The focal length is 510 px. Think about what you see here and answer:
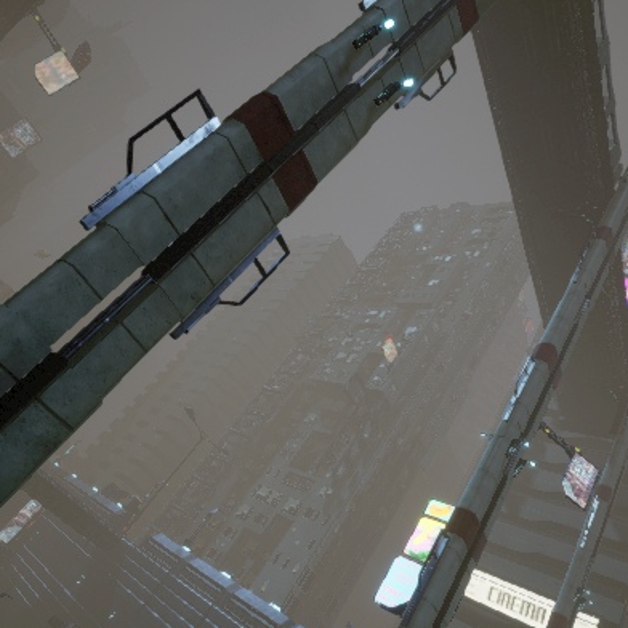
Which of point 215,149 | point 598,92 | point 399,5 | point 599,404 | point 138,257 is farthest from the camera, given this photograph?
point 599,404

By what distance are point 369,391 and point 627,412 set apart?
31956 mm

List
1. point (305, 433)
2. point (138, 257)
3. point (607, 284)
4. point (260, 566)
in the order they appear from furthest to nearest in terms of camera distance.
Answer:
1. point (305, 433)
2. point (260, 566)
3. point (607, 284)
4. point (138, 257)

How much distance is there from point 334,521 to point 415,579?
124 feet

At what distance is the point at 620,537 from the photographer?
124ft

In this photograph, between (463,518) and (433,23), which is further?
(463,518)

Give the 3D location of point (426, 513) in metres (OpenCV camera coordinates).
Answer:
(4.51, 8.07, 19.92)

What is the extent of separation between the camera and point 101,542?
4327cm

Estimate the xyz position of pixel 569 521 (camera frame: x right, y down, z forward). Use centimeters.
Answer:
(2060, 1691, 4034)

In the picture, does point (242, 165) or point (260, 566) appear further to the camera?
point (260, 566)

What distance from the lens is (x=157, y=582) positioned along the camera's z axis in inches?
1520

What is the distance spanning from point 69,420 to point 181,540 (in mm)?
58352

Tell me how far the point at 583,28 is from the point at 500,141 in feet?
23.8

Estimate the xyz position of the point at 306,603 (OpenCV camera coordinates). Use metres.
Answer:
(-0.82, 31.82, 53.14)

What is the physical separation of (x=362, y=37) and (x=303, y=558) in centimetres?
5021

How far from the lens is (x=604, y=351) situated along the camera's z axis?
38.5 meters

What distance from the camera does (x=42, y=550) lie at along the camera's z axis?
48475 millimetres

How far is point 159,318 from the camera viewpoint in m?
9.03

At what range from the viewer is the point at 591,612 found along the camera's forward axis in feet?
112

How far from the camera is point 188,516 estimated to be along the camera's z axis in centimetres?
6000

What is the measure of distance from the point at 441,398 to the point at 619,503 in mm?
30098

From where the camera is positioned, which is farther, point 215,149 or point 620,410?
point 620,410

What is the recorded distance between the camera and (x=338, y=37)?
12.4 metres
